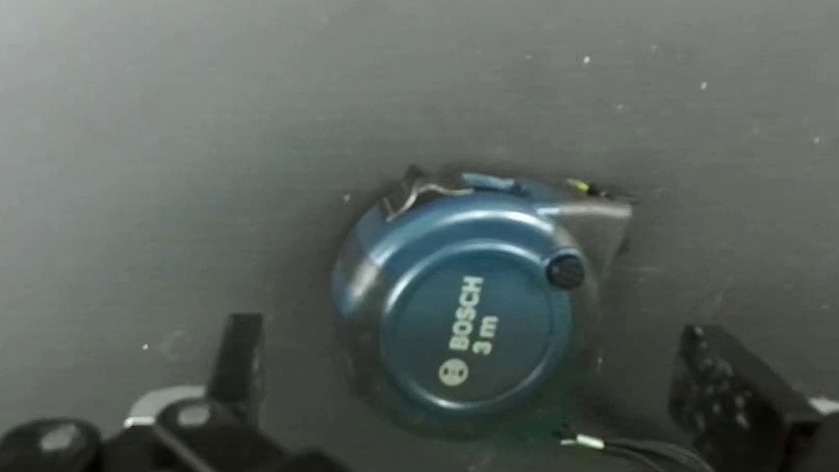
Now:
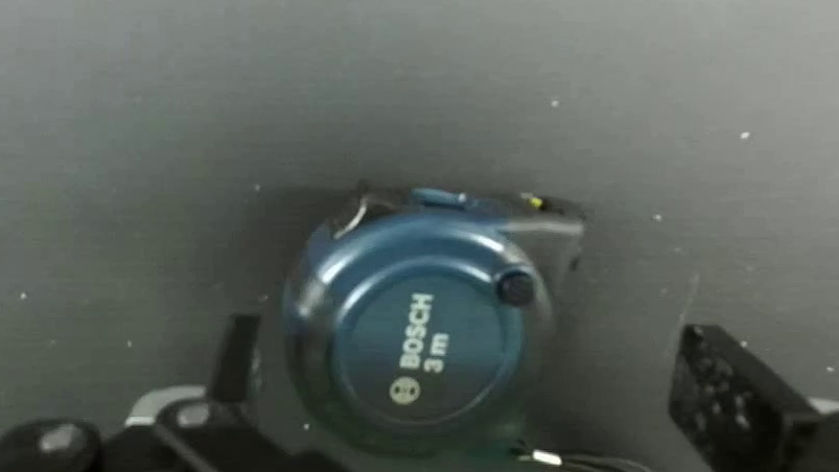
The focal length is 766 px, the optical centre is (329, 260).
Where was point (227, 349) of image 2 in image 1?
on the gripper
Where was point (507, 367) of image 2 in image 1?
moved
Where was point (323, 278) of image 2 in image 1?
moved
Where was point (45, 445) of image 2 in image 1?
on the gripper
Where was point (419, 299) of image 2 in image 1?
moved
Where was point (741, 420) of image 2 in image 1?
on the gripper
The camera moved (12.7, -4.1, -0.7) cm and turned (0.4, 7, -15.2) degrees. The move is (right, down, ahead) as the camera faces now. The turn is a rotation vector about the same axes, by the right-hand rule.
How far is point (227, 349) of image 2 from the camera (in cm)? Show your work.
Same point in image 1: it moves with the camera, so can't triangulate
Depth by eye ~ 13.7 cm
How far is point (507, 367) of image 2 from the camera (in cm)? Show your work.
Same point in image 1: it moved, so can't triangulate
Depth by eye ~ 17.2 cm
